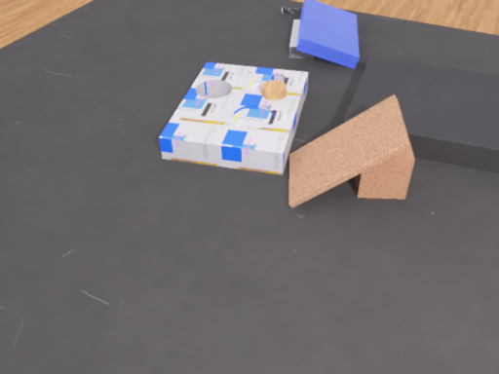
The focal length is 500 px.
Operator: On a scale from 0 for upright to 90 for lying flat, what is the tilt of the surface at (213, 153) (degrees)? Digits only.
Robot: 0
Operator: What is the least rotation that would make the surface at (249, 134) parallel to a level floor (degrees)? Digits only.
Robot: 0
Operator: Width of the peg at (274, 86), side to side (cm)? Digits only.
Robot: 3
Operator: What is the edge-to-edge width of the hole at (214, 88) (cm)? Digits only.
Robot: 4
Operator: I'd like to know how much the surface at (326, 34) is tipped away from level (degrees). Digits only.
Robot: 17
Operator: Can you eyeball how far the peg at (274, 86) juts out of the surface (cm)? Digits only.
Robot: 1
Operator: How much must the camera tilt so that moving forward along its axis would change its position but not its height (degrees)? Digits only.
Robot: 41
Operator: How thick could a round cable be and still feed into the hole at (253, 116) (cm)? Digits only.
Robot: 5
